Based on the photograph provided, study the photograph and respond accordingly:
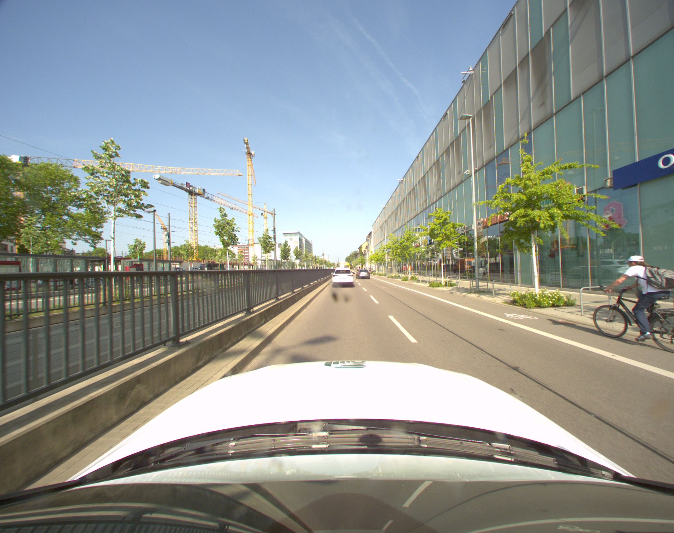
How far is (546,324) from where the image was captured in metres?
6.69

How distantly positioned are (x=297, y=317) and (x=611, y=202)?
1378 cm

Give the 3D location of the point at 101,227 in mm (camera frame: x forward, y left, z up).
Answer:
(37825, 35981, 5609)

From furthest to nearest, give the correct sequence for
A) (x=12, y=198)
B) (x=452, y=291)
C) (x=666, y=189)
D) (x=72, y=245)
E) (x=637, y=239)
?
(x=12, y=198)
(x=72, y=245)
(x=452, y=291)
(x=637, y=239)
(x=666, y=189)

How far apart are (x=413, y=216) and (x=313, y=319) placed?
35.8 m

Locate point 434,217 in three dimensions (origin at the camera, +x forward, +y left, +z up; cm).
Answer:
(2033, -745, 377)

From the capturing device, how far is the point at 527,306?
9424 mm

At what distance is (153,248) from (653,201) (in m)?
22.3

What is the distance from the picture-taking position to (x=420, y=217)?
120 feet

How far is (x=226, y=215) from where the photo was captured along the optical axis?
1996 cm

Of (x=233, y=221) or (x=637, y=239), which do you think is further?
(x=233, y=221)

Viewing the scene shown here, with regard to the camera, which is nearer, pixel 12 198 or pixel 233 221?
pixel 233 221

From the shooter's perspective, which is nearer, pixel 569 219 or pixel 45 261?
pixel 569 219

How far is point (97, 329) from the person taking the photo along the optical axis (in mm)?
2332

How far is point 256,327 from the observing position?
588cm

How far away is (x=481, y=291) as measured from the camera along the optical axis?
1459 cm

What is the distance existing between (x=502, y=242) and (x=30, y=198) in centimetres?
5217

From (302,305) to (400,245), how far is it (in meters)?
22.9

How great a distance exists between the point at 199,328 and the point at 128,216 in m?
9.43

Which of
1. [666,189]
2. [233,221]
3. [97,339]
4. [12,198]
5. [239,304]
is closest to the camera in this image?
[97,339]

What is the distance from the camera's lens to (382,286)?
22061mm

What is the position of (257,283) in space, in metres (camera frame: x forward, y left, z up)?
(6.53, 2.19, -0.47)

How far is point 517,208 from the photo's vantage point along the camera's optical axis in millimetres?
9711
